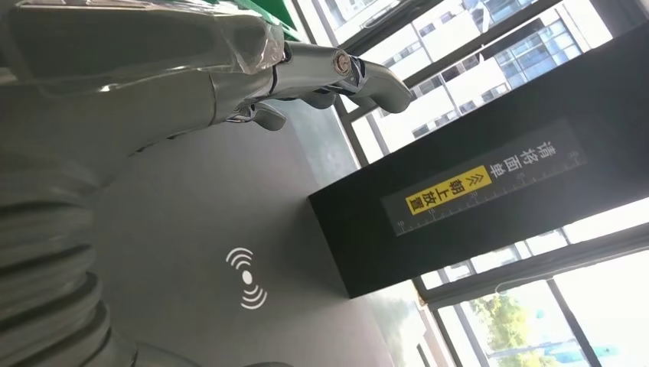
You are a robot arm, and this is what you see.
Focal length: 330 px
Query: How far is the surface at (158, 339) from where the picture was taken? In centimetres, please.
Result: 18.9 centimetres
